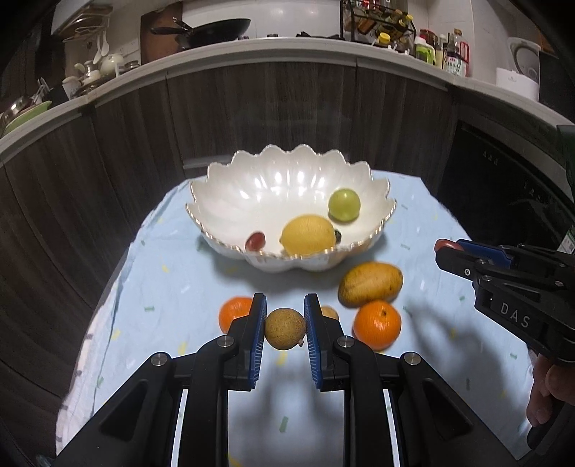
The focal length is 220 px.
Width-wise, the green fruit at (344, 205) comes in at 47 mm.
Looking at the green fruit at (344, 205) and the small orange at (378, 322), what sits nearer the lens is the small orange.
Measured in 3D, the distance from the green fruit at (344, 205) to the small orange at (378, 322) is 176 mm.
